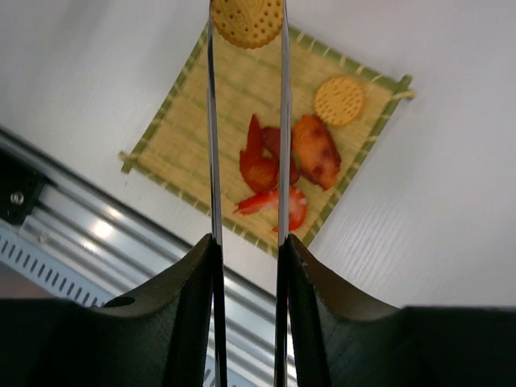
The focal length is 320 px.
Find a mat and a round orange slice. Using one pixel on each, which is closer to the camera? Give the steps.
Mat: at (201, 105), depth ≈ 33.7 cm
Round orange slice: at (247, 20), depth ≈ 19.5 cm
Depths: 19.5 < 33.7
Closer: round orange slice
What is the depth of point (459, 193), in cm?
31.5
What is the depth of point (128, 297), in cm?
7.8
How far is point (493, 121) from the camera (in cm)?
30.9
